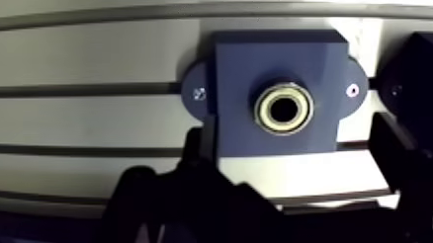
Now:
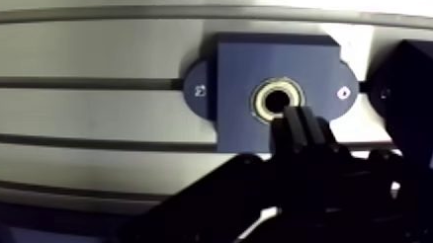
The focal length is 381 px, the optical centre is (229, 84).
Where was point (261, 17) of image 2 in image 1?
[262, 13]
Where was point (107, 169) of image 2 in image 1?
[107, 176]
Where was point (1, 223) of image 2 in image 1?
[3, 235]
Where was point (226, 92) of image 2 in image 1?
[227, 96]
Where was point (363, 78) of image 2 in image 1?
[372, 74]
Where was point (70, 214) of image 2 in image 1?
[72, 223]
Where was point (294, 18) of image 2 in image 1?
[297, 13]
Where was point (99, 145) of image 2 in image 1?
[97, 152]
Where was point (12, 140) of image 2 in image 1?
[8, 150]
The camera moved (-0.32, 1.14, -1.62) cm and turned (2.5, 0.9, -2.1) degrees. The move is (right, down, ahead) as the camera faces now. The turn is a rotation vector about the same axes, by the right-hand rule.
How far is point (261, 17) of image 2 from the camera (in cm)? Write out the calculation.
Match in image 1: (262, 13)
Lens distortion: small
Without the rotation = (262, 13) rotated by (-2.5, -0.9, 2.1) degrees = (258, 31)
Shift in y = 31 - 17 = 14 px
Pixels from centre = 31 - 84 = -53 px
Depth = (focal length * move down - pixels from centre * move ahead) / shift = (381 * 1.14 - (-53) * (-1.62)) / 14 = (434.34 - 85.86) / 14 = 348.48 / 14 = 24.9 cm
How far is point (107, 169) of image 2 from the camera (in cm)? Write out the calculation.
Match in image 1: (107, 176)
Lens distortion: too large to triangulate
Depth ≈ 28.2 cm
